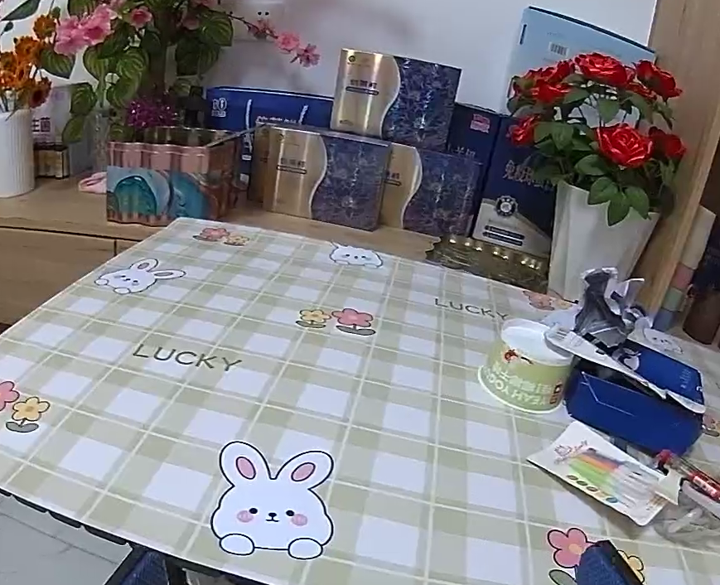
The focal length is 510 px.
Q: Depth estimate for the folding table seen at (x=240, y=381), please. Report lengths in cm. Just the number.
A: 39.3
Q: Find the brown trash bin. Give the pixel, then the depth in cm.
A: Not in the image.
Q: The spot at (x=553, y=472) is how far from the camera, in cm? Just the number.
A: 34.2
